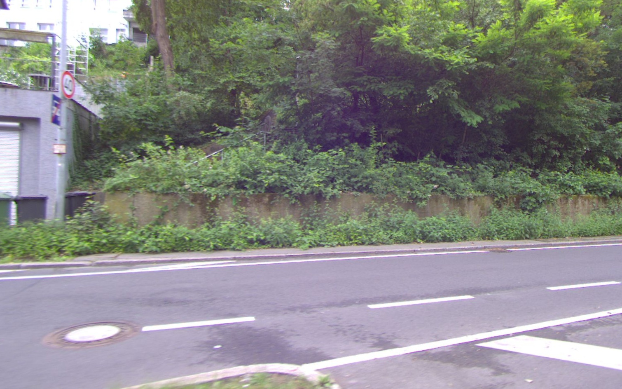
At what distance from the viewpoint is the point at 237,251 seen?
28.5 feet

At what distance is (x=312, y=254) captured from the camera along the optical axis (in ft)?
28.6

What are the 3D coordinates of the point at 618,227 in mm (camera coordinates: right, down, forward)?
(10089, 1043, 12943)

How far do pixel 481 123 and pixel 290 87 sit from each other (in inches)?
314

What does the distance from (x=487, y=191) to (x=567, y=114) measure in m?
5.89

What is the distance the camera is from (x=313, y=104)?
13911 mm

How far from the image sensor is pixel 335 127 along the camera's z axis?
13.2m

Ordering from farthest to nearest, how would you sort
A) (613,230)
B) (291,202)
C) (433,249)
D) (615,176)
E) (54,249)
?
1. (615,176)
2. (613,230)
3. (291,202)
4. (433,249)
5. (54,249)

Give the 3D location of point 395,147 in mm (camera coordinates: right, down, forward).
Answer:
(3401, -1797, 16089)

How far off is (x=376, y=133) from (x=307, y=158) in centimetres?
287

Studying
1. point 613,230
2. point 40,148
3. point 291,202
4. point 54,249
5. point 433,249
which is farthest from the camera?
point 613,230

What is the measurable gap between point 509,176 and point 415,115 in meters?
4.39

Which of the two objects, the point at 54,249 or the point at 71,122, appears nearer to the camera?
the point at 54,249

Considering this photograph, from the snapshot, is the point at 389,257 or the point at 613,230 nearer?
the point at 389,257

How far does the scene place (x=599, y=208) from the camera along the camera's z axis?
13.7m

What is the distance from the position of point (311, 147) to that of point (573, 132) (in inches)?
406

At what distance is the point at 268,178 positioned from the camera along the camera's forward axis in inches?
395

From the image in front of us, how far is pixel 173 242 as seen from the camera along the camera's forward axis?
351 inches

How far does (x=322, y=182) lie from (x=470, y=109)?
261 inches

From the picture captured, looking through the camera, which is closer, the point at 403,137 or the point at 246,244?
the point at 246,244

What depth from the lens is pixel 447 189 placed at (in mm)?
12283

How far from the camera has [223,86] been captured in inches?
693

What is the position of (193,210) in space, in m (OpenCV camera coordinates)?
(-2.76, 0.36, 9.71)
